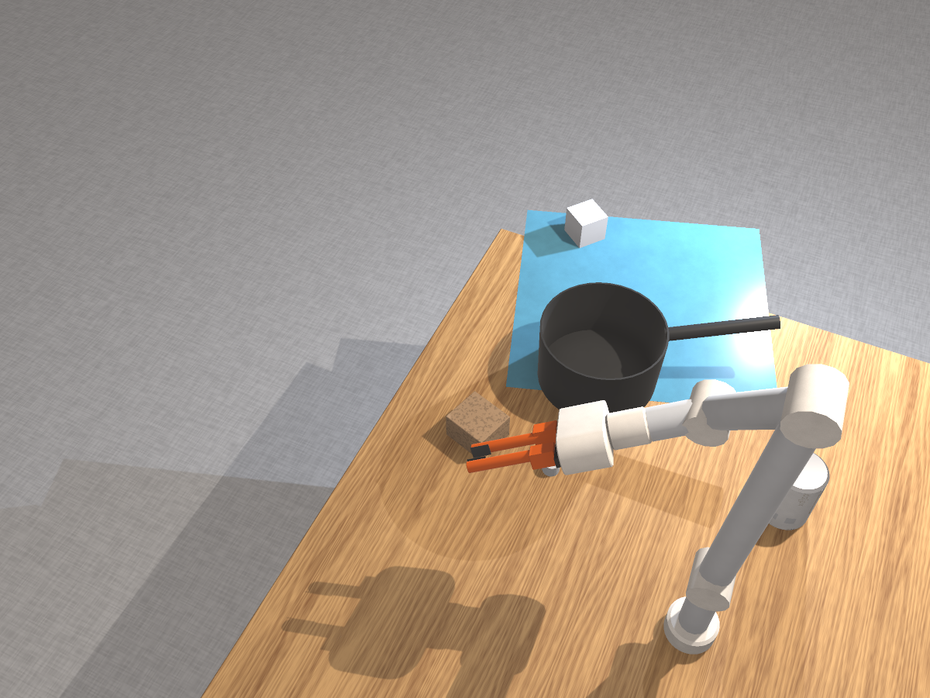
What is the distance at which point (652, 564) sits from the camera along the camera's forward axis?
1305 millimetres

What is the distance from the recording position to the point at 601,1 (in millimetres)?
3700

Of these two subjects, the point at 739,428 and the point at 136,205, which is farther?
the point at 136,205

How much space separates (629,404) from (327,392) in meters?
1.197

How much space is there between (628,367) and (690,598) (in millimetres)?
488

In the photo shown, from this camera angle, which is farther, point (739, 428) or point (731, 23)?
point (731, 23)

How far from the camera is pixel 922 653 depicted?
1222 millimetres

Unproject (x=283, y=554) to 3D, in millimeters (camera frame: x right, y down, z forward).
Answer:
(-424, 480, 2156)

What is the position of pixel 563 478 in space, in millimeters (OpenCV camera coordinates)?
(149, 196, 1395)

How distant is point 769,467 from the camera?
0.899 m

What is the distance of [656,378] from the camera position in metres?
1.438

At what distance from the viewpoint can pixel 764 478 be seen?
0.915m

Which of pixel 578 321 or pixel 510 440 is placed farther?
pixel 578 321

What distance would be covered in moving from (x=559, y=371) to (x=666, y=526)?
0.906ft

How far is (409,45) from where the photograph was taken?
3503mm

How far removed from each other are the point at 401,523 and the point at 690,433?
1.589 ft

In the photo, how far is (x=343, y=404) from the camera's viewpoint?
243.2 cm
